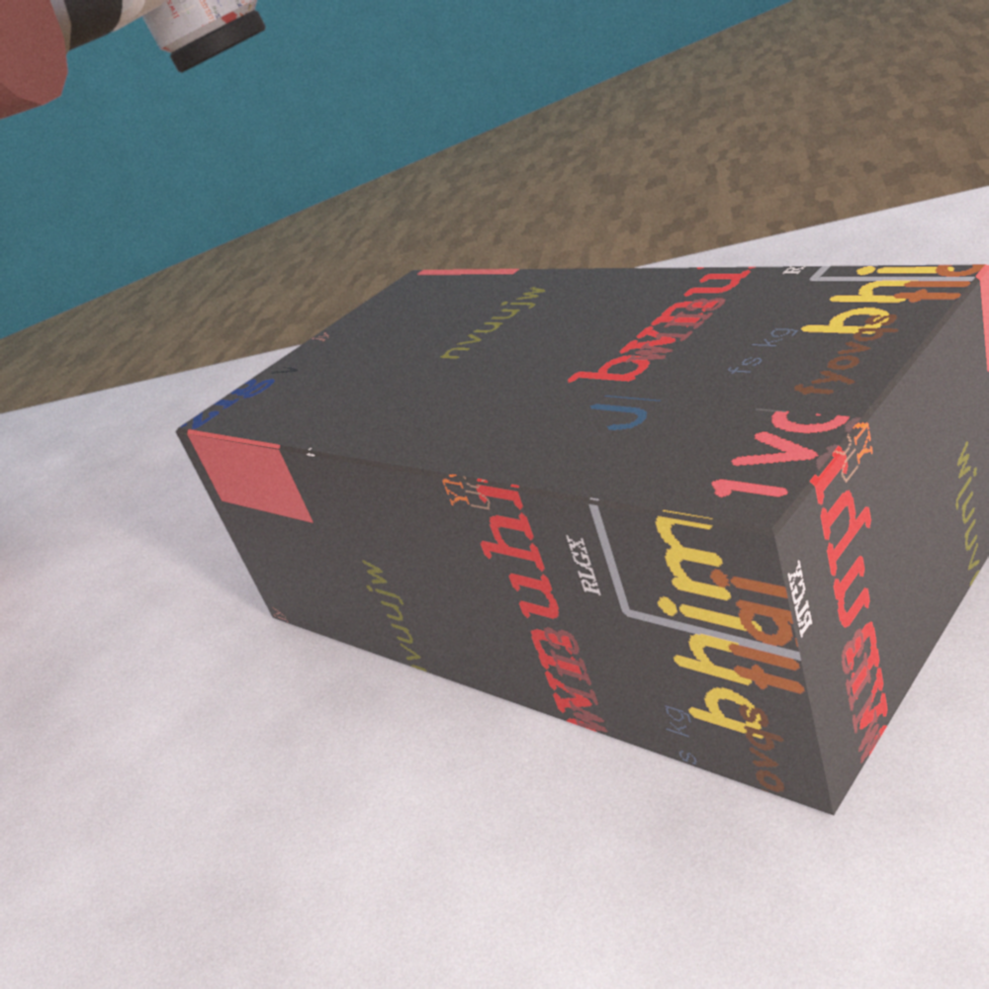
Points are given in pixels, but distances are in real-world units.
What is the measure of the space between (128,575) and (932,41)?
3.13 metres

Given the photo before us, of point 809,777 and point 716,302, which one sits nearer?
point 809,777

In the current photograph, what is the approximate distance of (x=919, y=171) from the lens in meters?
2.13

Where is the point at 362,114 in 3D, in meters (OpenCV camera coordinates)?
(-0.429, -1.235, 3.478)

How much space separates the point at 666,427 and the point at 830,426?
0.03 meters

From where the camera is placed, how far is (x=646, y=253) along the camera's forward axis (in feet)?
7.26

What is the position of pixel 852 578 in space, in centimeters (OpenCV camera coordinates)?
(6.1, 1.4, 18.3)

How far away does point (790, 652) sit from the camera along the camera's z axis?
0.568ft

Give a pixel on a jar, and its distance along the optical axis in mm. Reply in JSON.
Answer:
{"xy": [202, 28], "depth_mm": 731}

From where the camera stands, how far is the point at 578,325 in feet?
0.81

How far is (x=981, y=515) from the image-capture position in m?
0.23

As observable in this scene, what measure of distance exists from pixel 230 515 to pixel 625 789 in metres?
0.13

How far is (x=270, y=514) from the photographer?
265mm

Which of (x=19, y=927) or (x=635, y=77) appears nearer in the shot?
(x=19, y=927)

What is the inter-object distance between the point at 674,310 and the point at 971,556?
3.24 inches

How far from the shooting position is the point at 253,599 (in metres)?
0.32

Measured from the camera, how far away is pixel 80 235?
128.95 inches

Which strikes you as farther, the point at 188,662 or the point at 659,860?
the point at 188,662
